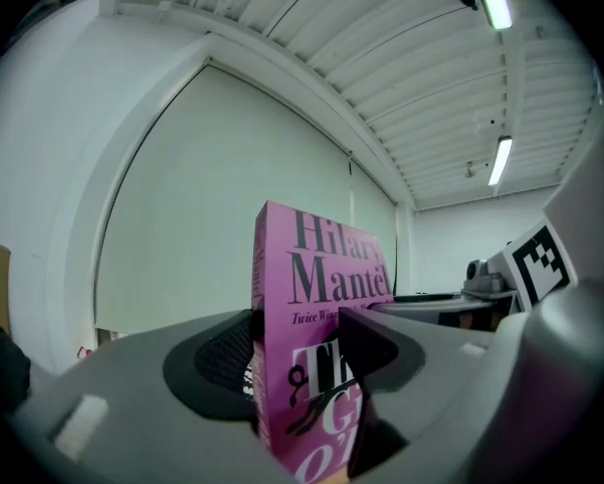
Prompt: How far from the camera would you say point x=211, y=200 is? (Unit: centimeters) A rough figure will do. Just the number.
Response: 67

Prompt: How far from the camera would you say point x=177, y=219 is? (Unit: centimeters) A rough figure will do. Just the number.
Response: 56

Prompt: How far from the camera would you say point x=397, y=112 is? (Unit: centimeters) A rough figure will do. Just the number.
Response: 123

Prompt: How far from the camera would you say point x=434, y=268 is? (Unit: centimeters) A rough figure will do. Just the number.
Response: 281

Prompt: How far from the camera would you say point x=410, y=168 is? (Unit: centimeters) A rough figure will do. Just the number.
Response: 214

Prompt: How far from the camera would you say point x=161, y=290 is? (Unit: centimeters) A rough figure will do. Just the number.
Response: 49

